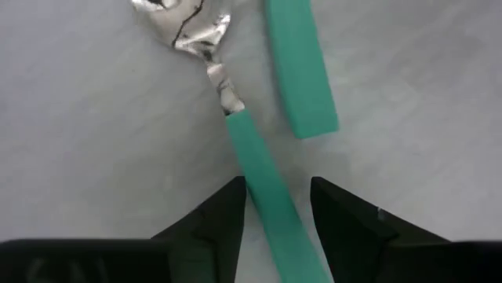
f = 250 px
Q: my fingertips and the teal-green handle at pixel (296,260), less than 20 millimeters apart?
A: No.
